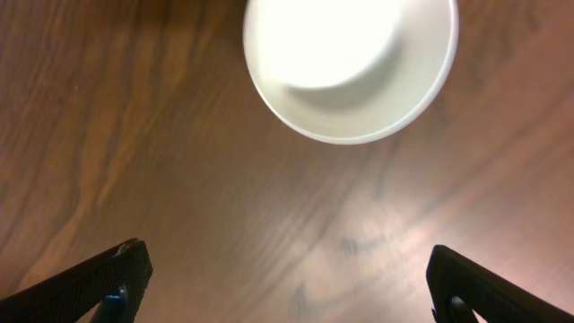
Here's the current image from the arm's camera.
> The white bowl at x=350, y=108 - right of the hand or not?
yes
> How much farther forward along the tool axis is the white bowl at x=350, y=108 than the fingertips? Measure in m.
Approx. 0.138 metres.
